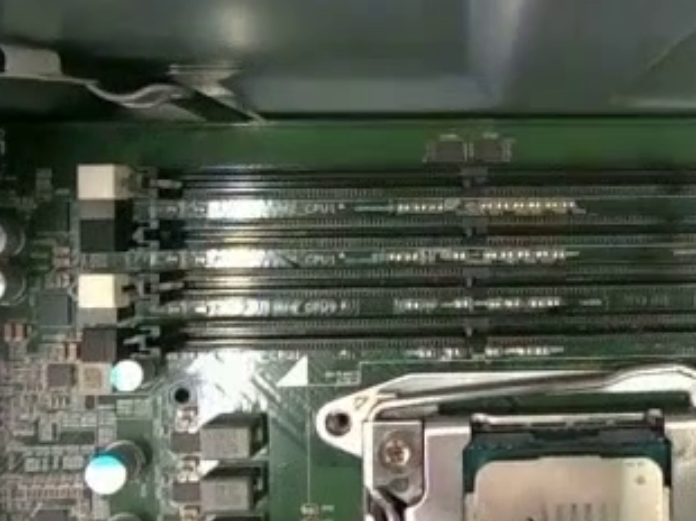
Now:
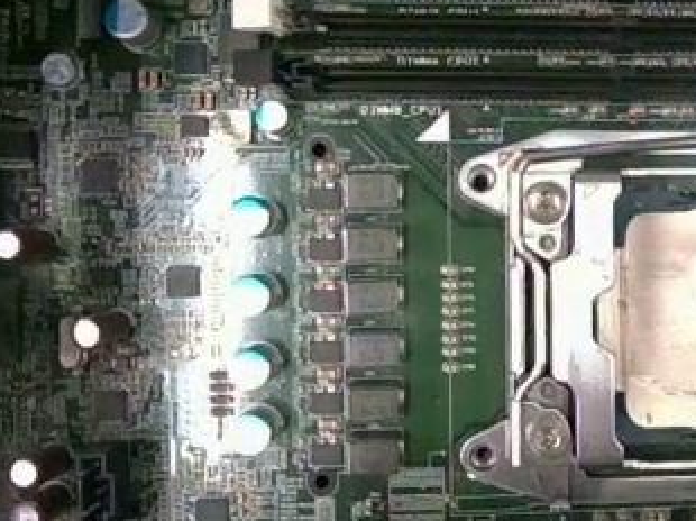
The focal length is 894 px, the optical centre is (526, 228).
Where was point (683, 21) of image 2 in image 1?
[536, 264]
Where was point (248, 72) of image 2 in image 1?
[95, 347]
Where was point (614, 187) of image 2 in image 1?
[463, 437]
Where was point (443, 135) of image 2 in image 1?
[301, 380]
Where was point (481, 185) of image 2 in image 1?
[338, 428]
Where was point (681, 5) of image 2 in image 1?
[535, 247]
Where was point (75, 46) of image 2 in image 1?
out of view
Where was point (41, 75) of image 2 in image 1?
out of view
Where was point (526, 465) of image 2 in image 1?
out of view
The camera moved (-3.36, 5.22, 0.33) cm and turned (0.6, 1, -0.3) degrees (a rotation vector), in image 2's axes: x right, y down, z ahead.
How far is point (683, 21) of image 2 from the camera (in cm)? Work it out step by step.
Match in image 1: (536, 264)
Lens distortion: small
With the camera's turn undone = (536, 264) rotated by (-0.6, -1, 0.3) degrees = (520, 273)
Disparity in y = 273 − 21 = 252 px
Pixels from centre = 273 − 228 = 45 px
Depth = (focal length × move down − pixels from centre × move ahead) / disparity = (894 × 5.22 − 45 × 0.33) / 252 = (4666.68 − 14.85) / 252 = 4651.83 / 252 = 18.5 cm
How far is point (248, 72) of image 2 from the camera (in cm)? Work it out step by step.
Match in image 1: (95, 347)
Lens distortion: small
With the camera's turn undone = (95, 347) rotated by (-0.6, -1, 0.3) degrees = (74, 355)
Disparity in y = 355 − 72 = 283 px
Pixels from centre = 355 − 228 = 127 px
Depth = (focal length × move down − pixels from centre × move ahead) / disparity = (894 × 5.22 − 127 × 0.33) / 283 = (4666.68 − 41.91) / 283 = 4624.77 / 283 = 16.3 cm
